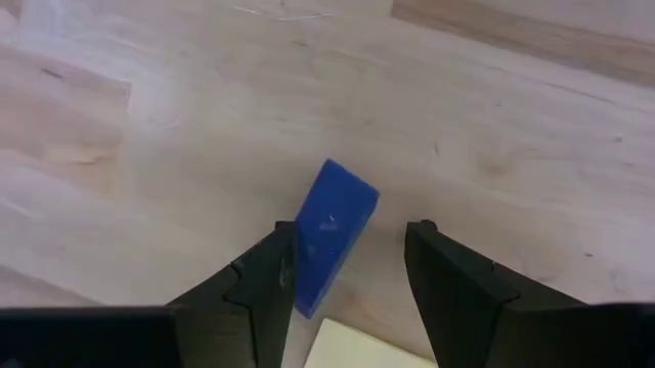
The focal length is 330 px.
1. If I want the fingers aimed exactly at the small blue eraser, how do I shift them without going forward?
left by 0.008 m; up by 0.005 m
